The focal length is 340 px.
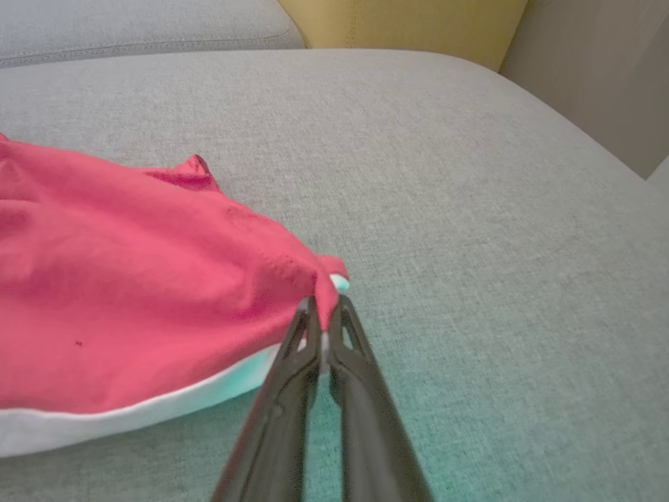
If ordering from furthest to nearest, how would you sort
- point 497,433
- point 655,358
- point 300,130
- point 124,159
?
1. point 300,130
2. point 124,159
3. point 655,358
4. point 497,433

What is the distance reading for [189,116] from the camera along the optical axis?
0.227m

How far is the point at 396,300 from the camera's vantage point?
15.2cm

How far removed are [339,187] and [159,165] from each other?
100 millimetres

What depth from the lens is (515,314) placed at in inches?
6.17

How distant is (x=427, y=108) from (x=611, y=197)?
0.140 m

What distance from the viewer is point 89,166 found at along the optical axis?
0.144 meters

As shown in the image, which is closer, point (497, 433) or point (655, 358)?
point (497, 433)

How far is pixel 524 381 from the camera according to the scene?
0.137 metres

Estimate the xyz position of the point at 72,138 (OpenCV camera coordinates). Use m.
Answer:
(-0.152, -0.066, 0.197)

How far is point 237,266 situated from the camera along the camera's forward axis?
0.126m

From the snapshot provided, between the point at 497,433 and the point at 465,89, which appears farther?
the point at 465,89

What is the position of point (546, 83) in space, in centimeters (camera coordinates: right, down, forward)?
(32.1, -25.4, 54.9)

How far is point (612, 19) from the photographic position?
45.6 cm

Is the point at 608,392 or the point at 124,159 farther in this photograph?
the point at 124,159

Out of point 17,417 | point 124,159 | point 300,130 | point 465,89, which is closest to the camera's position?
point 17,417

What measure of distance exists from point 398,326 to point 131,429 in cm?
10.3

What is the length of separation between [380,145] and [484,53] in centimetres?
47.9

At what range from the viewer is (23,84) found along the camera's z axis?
0.798ft

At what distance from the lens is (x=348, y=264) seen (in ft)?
0.528

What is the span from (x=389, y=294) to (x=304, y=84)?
0.669ft

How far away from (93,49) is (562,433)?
1.969 feet

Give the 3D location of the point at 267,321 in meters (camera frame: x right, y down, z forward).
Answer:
(-0.023, 0.024, 0.115)
